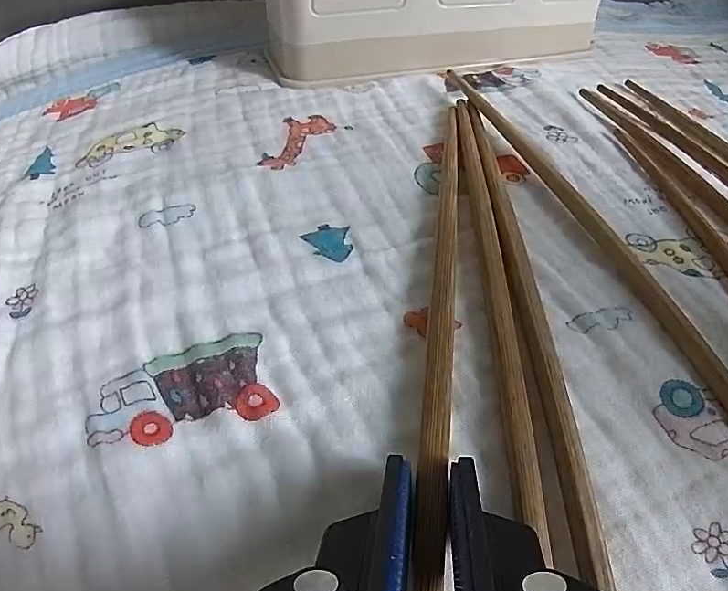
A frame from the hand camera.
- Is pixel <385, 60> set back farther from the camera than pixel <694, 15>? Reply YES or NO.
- NO
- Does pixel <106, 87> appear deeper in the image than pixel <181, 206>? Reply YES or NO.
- YES
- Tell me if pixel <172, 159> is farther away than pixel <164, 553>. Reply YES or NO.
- YES
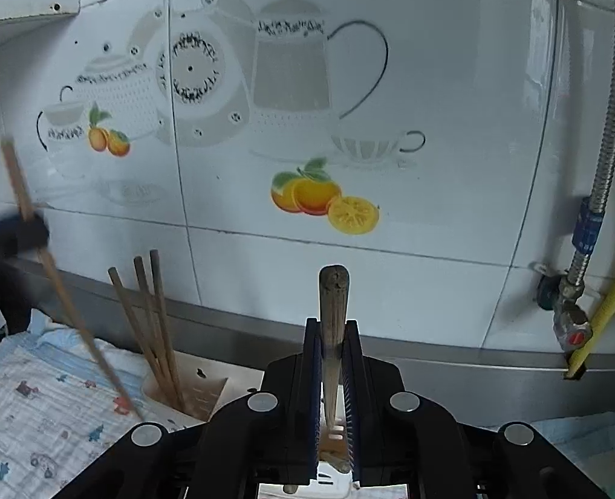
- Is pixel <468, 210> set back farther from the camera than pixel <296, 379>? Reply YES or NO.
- YES
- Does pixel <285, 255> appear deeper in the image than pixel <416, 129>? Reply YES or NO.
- YES
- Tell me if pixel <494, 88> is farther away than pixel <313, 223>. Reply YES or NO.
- NO
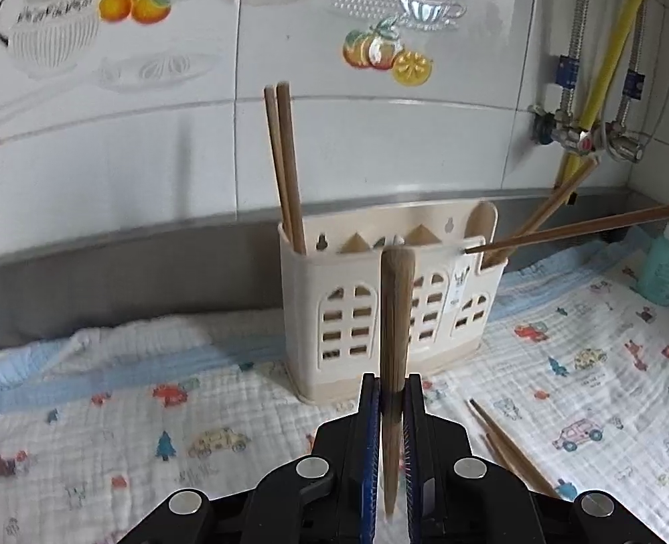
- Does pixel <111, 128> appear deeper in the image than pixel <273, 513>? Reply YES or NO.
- YES
